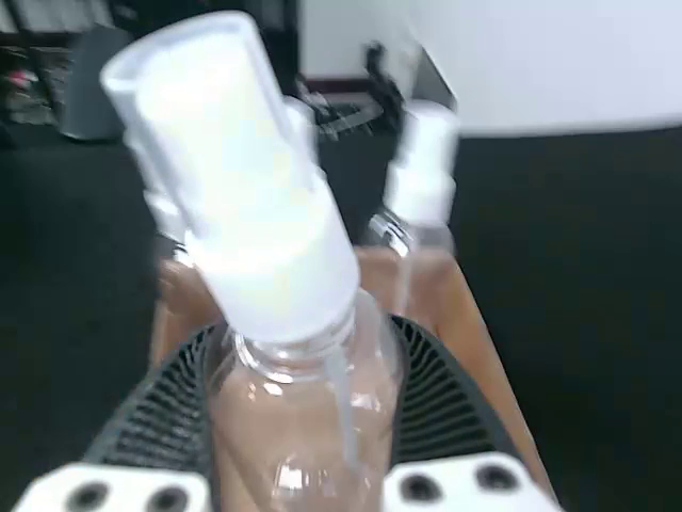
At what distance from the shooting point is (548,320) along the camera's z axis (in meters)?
0.291

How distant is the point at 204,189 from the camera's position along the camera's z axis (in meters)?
0.067

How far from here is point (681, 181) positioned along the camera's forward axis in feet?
1.253

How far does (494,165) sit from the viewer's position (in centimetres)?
37.9

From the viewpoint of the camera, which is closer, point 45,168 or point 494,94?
point 45,168

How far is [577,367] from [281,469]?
0.732 feet

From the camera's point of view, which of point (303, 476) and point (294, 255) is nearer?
point (294, 255)

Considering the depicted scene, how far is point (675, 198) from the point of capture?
368 millimetres

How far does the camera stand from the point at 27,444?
0.754ft

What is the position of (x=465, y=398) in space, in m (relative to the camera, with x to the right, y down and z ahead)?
(0.025, 0.029, 0.095)

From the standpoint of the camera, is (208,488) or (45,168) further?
(45,168)

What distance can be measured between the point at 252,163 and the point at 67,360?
24.2cm

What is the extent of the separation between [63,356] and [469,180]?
29.0 centimetres

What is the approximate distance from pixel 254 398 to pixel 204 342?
1.9cm

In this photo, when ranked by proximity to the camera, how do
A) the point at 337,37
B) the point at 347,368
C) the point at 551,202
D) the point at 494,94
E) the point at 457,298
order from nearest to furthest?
the point at 347,368 < the point at 457,298 < the point at 551,202 < the point at 494,94 < the point at 337,37

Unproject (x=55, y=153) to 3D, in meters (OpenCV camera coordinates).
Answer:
(-0.207, -0.072, 0.361)

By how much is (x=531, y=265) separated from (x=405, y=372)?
0.793 ft

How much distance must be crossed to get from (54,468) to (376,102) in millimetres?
1384

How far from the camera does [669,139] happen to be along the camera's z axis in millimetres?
417

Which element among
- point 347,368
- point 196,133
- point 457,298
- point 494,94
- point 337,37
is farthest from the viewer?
point 337,37

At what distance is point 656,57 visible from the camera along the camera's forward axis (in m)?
0.525

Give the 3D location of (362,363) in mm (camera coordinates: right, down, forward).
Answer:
(6, 24, 102)

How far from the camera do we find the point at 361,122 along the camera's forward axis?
1449mm
